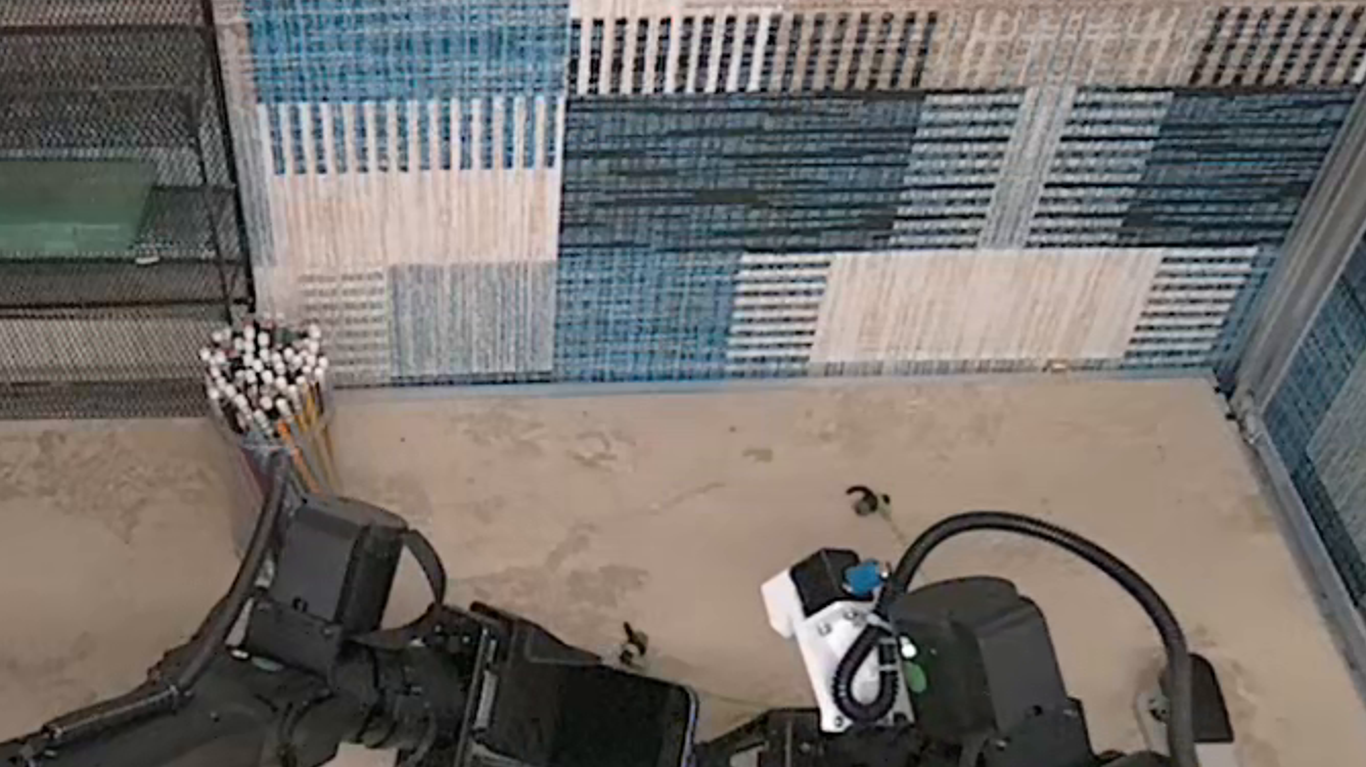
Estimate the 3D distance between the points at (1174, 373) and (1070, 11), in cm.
36.8
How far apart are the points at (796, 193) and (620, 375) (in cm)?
21.1
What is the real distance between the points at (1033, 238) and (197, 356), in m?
0.64
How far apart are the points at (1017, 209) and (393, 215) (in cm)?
46.5
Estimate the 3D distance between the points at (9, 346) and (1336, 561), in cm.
103.4
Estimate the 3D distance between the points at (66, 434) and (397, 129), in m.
0.36
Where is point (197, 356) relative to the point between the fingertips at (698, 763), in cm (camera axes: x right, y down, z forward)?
-30.1, -24.3, 13.7
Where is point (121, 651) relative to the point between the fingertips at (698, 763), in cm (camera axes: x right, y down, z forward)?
-36.9, -4.7, 22.6
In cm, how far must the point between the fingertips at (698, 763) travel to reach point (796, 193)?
48.4
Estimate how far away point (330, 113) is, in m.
1.08
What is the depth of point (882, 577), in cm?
78.3
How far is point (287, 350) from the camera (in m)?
1.00
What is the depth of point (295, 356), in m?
0.99
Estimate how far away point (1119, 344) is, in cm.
125.0
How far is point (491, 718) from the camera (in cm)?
83.9
